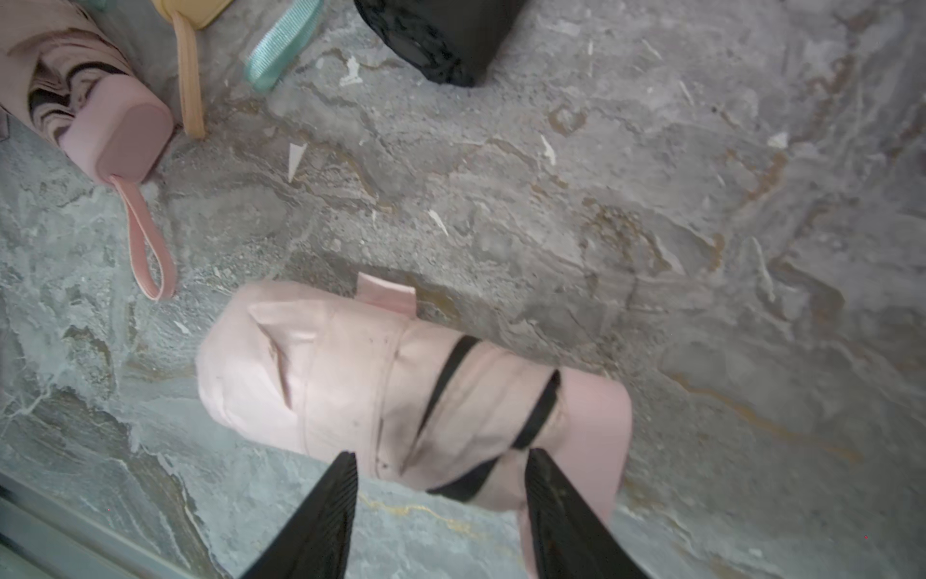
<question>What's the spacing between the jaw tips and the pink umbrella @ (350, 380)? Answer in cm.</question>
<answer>4.3 cm</answer>
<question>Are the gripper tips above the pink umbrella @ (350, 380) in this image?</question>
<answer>no</answer>
